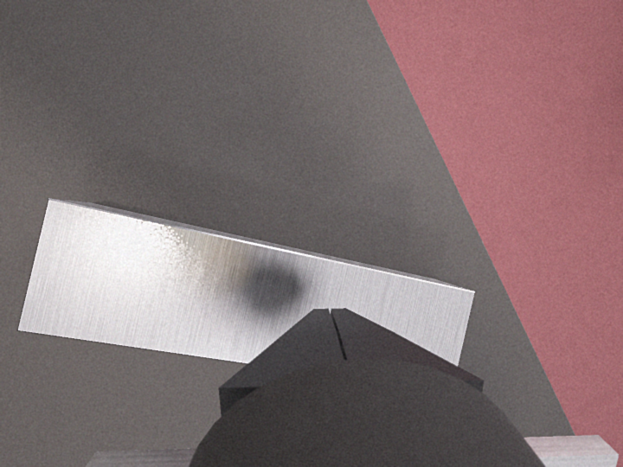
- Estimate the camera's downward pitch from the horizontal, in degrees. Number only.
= 78
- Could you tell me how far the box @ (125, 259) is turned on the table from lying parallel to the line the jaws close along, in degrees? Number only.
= 14
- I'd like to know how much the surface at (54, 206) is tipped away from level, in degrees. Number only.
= 1
